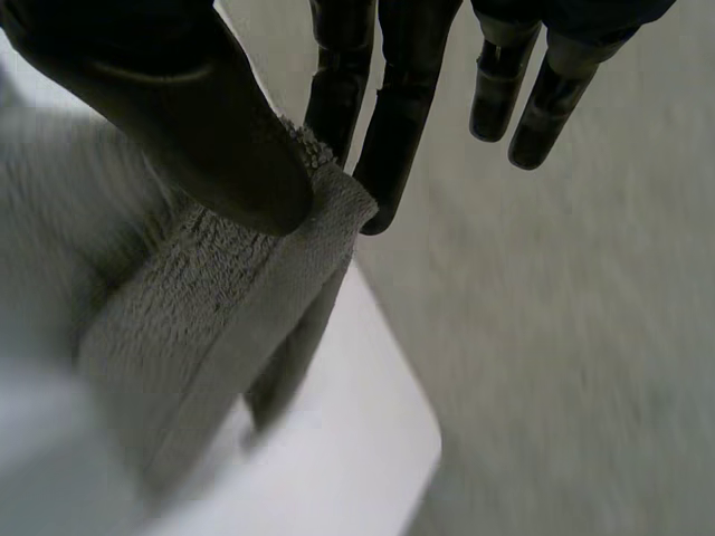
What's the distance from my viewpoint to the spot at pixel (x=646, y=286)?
roughly 0.541 meters
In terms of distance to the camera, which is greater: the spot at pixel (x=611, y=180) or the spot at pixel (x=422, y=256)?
the spot at pixel (x=422, y=256)
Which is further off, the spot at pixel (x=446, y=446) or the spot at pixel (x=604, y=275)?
the spot at pixel (x=446, y=446)
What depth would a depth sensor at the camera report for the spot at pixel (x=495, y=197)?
roughly 0.609 meters
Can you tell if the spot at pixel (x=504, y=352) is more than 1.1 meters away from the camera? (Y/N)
N
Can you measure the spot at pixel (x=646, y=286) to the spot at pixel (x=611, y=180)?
roughly 0.139 meters
